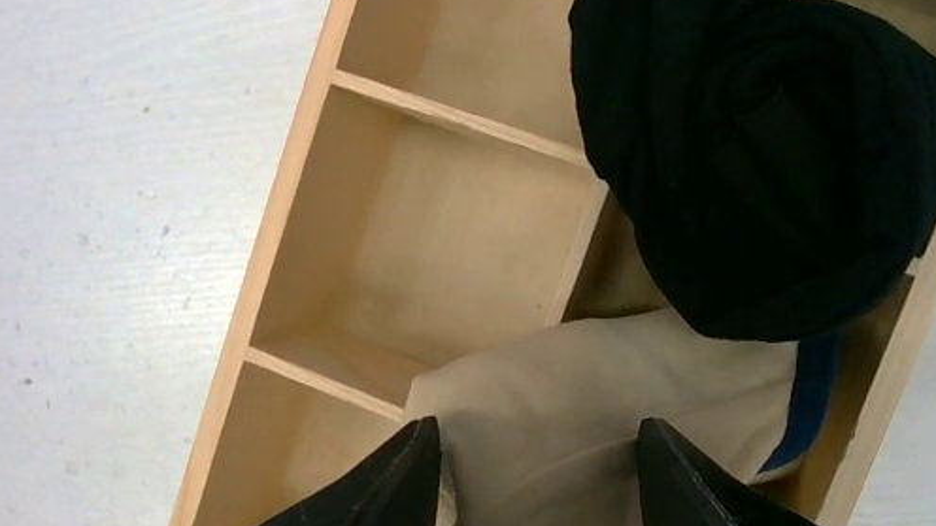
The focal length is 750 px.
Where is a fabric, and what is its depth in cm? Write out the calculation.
Position in the image: (778, 138)
Edge pixels: (621, 205), (856, 9)
Size in the image = √((856 − 621)² + (205 − 9)²) = 306 px
Actual size ≈ 5.3 cm
Depth = focal length × actual size / size in the image = 750 × 5.3 / 306 = 13.0 cm
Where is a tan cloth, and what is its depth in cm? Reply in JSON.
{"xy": [538, 411], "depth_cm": 13.9}
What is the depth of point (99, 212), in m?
0.251
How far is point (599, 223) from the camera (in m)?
0.176
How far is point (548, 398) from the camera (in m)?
0.140
